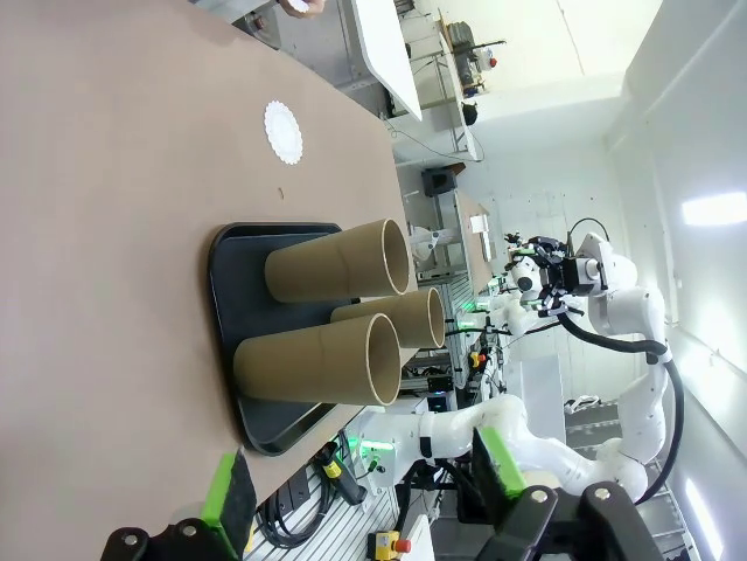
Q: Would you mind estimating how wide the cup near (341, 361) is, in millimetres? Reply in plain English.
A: The real width of the cup near (341, 361) is roughly 70 millimetres.
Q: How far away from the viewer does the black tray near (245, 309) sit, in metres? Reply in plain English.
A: Along the camera's viewing axis, the black tray near (245, 309) is 0.457 metres out.
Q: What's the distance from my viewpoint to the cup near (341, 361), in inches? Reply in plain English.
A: The distance between the lens and the cup near (341, 361) is 14.3 inches.
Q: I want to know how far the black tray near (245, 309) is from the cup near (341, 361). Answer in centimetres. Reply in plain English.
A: The segment joining the black tray near (245, 309) and the cup near (341, 361) has a length of 15.2 centimetres.
